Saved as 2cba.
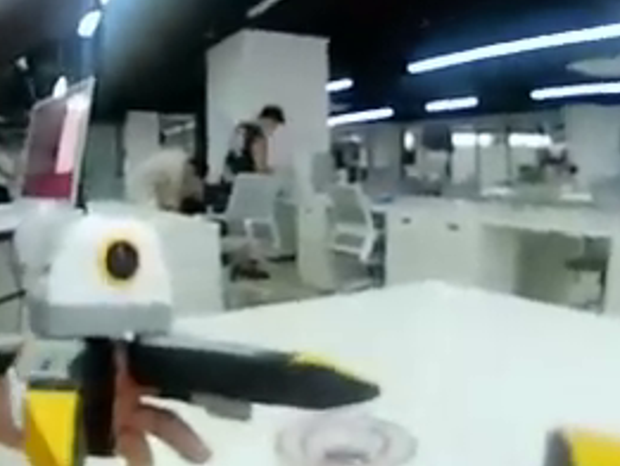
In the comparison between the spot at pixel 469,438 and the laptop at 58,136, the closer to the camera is the spot at pixel 469,438.
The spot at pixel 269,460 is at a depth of 41 centimetres.
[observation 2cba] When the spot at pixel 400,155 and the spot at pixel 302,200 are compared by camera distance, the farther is the spot at pixel 400,155.
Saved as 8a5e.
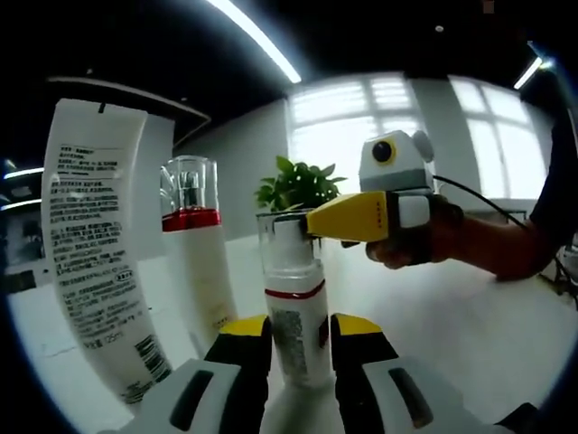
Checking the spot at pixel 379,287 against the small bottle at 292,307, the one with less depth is the small bottle at 292,307.
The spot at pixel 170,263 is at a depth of 10 centimetres.
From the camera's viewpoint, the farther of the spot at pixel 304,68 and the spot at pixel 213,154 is the spot at pixel 213,154.
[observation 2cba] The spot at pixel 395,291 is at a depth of 104 centimetres.
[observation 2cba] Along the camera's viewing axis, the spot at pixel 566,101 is 504 centimetres out.
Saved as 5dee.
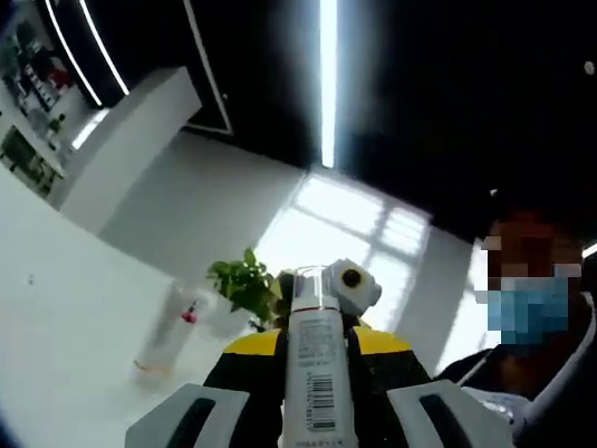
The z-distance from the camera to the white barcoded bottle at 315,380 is 8 centimetres.
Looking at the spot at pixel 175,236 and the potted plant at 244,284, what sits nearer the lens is the potted plant at 244,284.
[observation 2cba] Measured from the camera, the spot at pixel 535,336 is 72 centimetres away.
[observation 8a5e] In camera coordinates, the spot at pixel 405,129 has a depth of 179 centimetres.
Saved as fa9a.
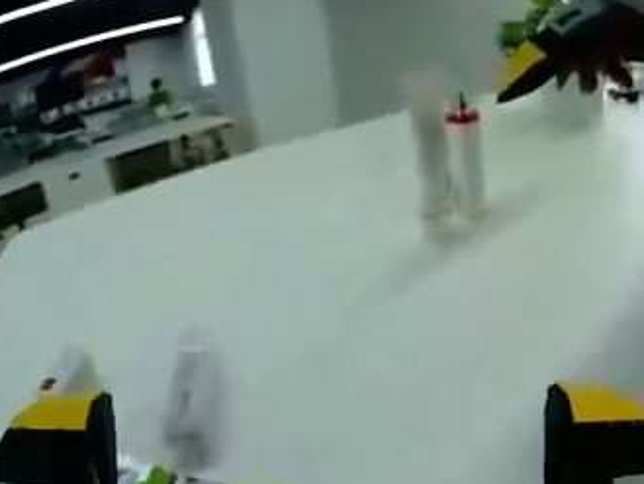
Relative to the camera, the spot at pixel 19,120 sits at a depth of 406 centimetres.
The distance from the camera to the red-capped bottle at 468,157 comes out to 47 centimetres.
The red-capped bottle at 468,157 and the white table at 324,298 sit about 24 centimetres from each other.
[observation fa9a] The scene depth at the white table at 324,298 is 40 centimetres.
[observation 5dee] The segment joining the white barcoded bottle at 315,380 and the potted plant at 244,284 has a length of 92 centimetres.
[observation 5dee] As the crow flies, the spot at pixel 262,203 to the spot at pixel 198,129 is 203 centimetres.
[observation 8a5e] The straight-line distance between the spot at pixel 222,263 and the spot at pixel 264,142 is 264 centimetres.
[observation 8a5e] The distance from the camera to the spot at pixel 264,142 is 243 centimetres.
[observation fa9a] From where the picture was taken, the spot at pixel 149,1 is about 443 centimetres away.
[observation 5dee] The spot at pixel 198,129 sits 362 centimetres from the camera.
